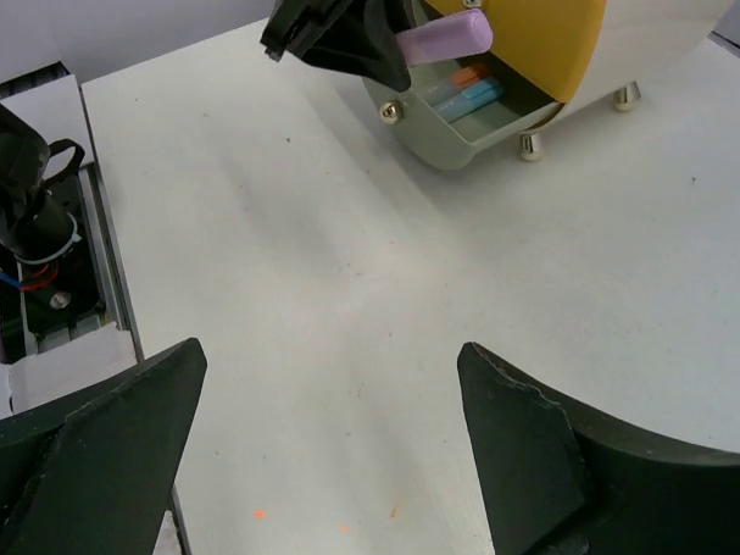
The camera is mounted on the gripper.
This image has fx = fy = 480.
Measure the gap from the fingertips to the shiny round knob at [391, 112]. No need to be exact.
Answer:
37 cm
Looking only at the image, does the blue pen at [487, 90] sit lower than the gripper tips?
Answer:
no
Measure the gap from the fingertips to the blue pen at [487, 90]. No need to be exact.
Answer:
43 cm
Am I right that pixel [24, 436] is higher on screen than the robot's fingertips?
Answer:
no
